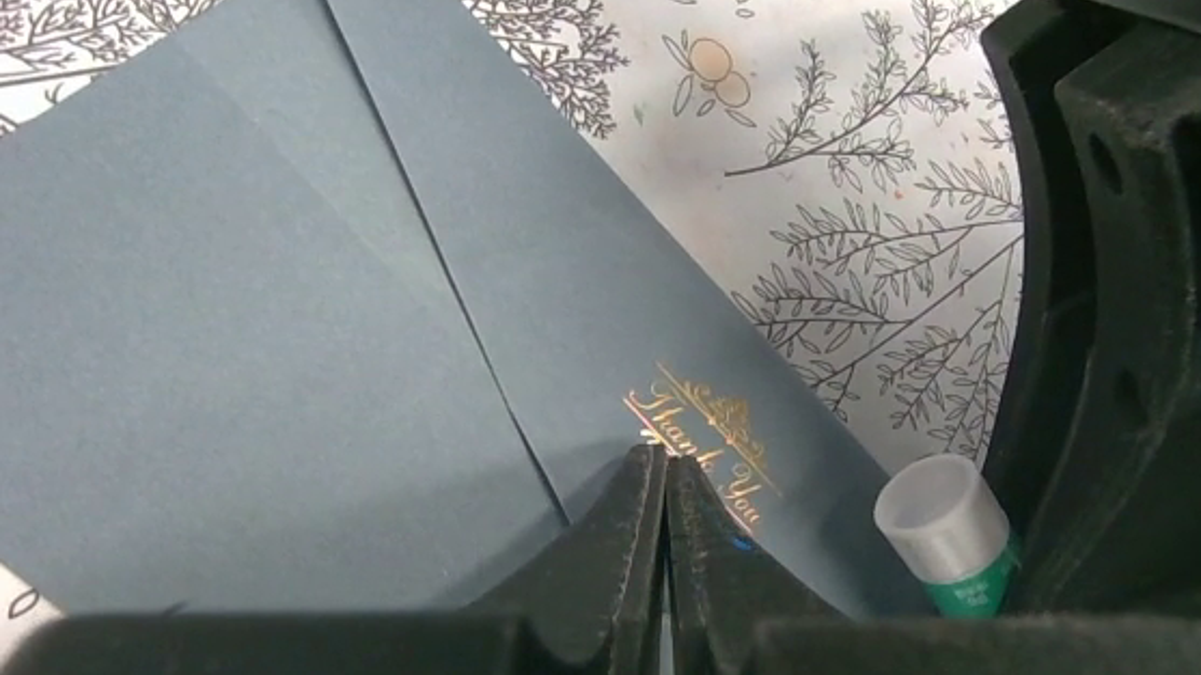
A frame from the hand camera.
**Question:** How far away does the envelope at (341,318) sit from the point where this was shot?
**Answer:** approximately 134 millimeters

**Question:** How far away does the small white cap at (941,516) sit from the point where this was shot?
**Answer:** approximately 139 millimeters

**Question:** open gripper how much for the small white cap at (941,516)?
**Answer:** approximately 18 millimeters

